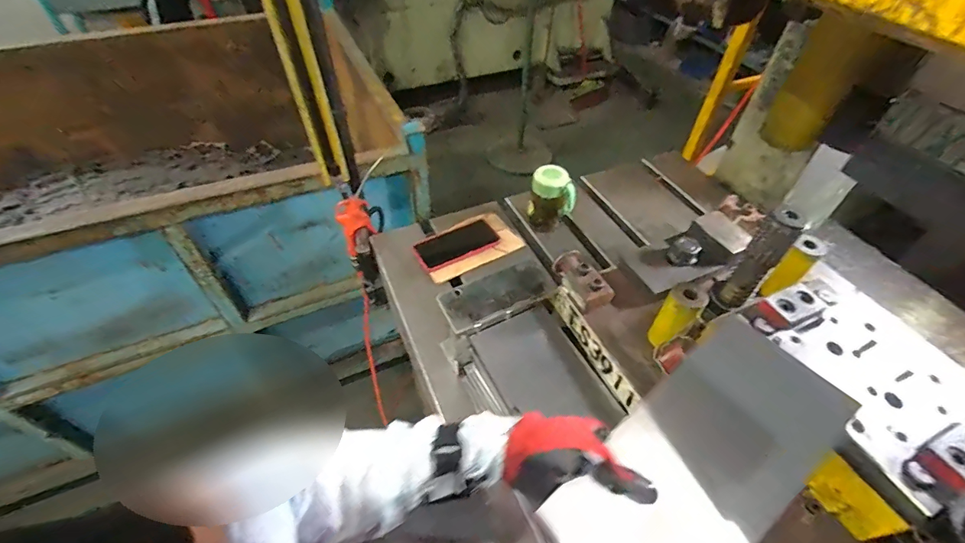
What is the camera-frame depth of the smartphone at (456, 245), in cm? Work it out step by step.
Edges: (419, 258), (493, 229)
Physical span across the line of sight ~ 15.4 cm
Span in the image = sqrt((493 - 419)**2 + (258 - 229)**2) = 79 px
Focal length ~ 430 px
Depth = focal length * physical span / span in the image = 430 * 15.4 / 79 = 83.8 cm
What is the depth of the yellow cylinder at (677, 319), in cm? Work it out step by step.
Edges: (698, 285), (652, 346)
Physical span across the line of sight ~ 9.1 cm
Span in the image = sqrt((698 - 652)**2 + (346 - 285)**2) = 76 px
Depth = focal length * physical span / span in the image = 430 * 9.1 / 76 = 51.5 cm
